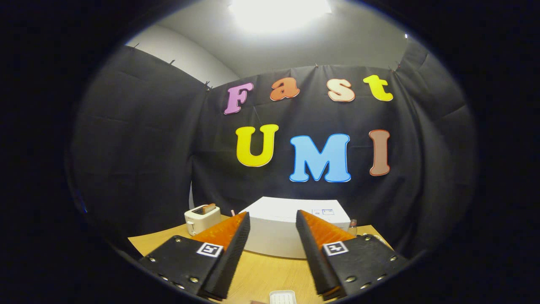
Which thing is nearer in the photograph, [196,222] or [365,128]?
[196,222]

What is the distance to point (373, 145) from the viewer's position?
63.0 centimetres

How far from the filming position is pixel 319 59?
5.634ft

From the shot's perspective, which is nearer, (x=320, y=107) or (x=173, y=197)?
(x=320, y=107)

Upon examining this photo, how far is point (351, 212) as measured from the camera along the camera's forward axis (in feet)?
2.091

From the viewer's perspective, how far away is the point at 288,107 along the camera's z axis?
2.811ft

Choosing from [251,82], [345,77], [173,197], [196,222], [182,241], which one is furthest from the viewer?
[251,82]

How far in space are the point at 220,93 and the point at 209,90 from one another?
212 millimetres

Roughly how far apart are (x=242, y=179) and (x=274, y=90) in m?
0.772

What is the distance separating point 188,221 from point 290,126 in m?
0.835

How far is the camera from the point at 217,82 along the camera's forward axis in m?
1.909

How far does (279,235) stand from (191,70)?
2341 mm

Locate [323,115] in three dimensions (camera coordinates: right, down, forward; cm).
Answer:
(30.2, -28.6, 75.9)

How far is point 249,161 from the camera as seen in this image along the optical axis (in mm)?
884

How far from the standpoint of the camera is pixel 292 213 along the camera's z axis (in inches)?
19.27

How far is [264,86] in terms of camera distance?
3.183 feet

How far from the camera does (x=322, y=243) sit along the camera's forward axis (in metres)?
0.076

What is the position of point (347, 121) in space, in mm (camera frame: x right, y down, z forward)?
(432, -242, 703)

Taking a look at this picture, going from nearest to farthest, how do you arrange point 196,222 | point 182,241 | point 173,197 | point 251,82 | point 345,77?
point 182,241 → point 196,222 → point 345,77 → point 173,197 → point 251,82

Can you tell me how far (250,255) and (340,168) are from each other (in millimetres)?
659

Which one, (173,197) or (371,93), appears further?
(173,197)

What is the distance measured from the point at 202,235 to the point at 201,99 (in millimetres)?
1433

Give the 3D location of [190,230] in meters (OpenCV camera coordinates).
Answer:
(-0.409, 0.414, 0.498)
